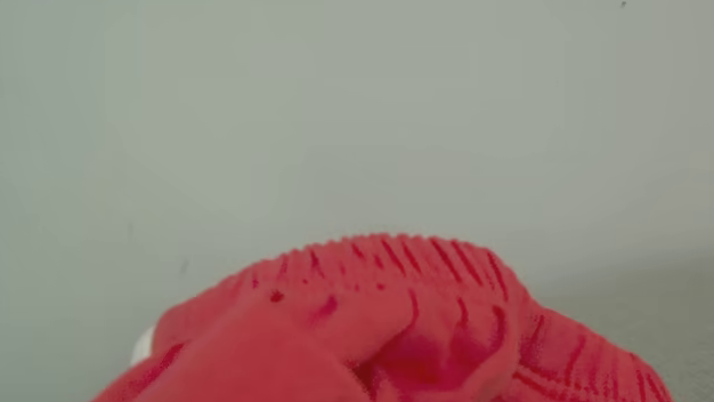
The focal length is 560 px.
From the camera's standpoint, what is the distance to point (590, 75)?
0.472 metres

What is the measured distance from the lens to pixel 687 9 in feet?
1.561

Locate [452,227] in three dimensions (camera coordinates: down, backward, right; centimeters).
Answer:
(2.3, -48.0, 8.0)

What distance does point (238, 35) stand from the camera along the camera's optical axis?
1.270 feet

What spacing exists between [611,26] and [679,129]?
0.130m

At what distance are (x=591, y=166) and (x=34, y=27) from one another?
423 millimetres

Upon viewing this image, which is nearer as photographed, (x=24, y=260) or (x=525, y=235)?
(x=24, y=260)

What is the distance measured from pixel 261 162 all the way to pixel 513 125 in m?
0.203

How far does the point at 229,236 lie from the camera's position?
1.401ft

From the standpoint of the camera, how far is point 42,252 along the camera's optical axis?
39.0 cm

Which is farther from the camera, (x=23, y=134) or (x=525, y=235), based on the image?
(x=525, y=235)

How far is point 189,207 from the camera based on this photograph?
41.1 centimetres

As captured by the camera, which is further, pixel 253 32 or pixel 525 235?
pixel 525 235

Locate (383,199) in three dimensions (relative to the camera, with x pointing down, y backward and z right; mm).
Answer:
(-1, -454, 21)

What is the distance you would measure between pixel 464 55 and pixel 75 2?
0.252 m

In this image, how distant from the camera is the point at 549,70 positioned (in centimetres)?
45.8

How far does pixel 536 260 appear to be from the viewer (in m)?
0.520

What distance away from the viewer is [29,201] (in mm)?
378

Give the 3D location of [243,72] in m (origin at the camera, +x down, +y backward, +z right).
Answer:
(-0.081, -0.394, -0.073)

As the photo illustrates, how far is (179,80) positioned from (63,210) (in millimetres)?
115

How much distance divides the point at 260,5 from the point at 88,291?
0.228m
